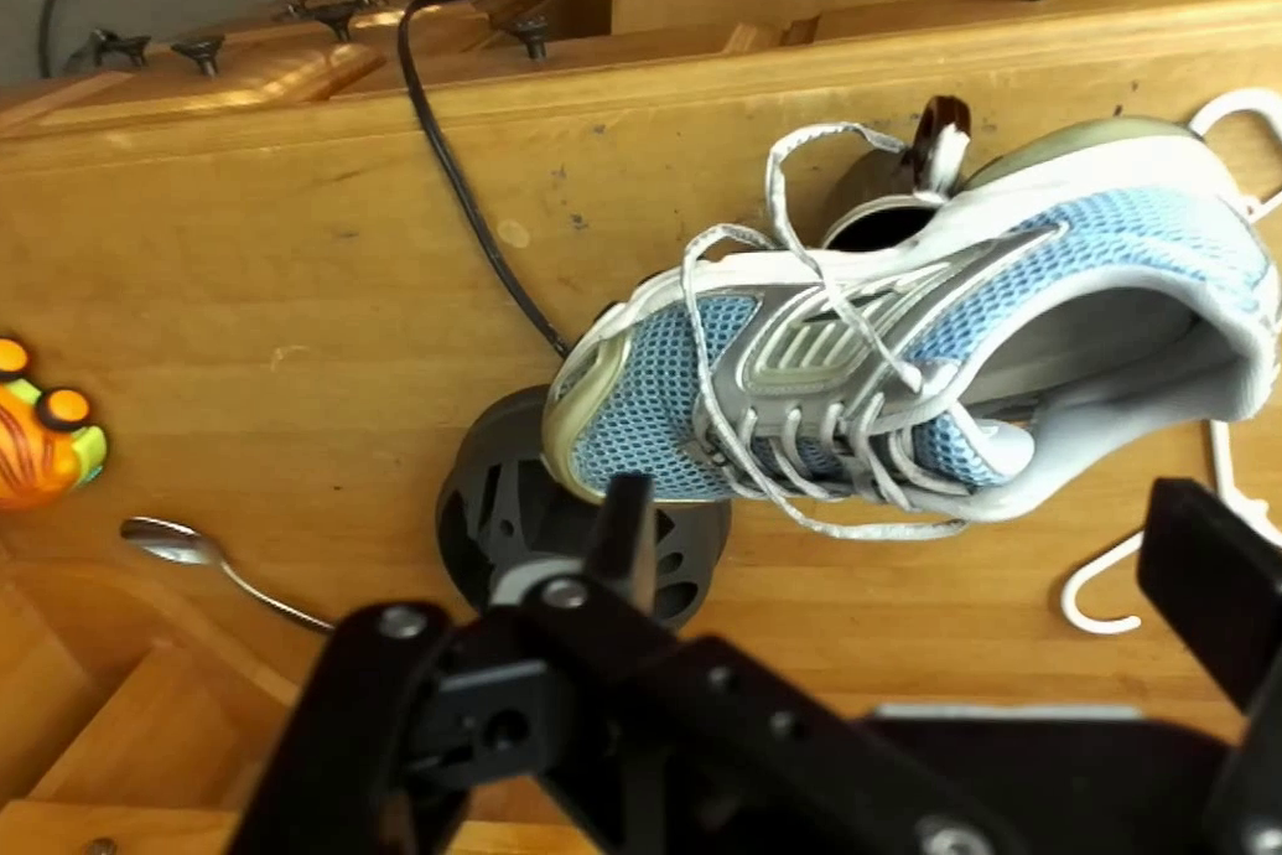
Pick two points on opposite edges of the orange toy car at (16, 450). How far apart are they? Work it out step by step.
Real size: about 10.5 cm
Endpoints: (16, 341), (16, 509)
Size in pixels = 509 - 341 = 168 px
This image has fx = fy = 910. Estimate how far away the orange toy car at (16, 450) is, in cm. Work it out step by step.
Distance from the camera = focal length * real size / size in pixels = 910 * 10.5 / 168 = 56.9 cm
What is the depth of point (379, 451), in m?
0.570
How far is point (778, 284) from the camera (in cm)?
30.1
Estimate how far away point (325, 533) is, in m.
0.620
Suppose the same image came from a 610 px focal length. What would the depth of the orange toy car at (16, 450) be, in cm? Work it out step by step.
Distance from the camera = focal length * real size / size in pixels = 610 * 10.5 / 168 = 38.1 cm
